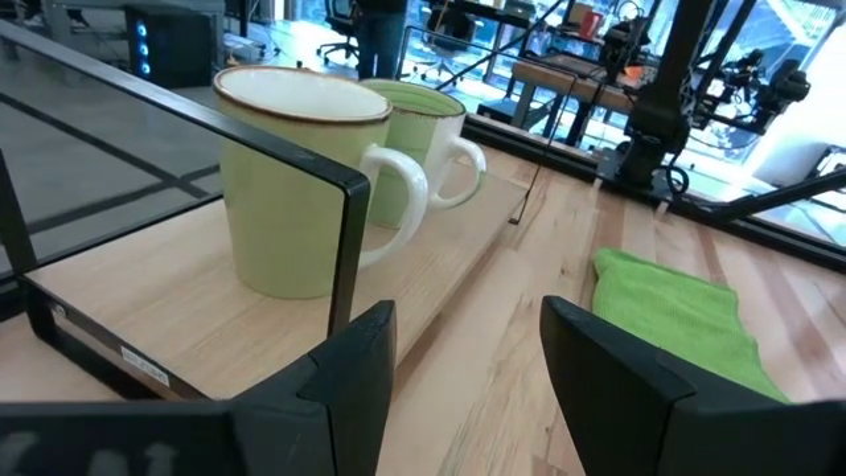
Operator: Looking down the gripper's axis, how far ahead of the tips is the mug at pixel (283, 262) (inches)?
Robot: 5
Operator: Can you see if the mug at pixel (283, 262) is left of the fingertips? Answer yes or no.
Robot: Yes
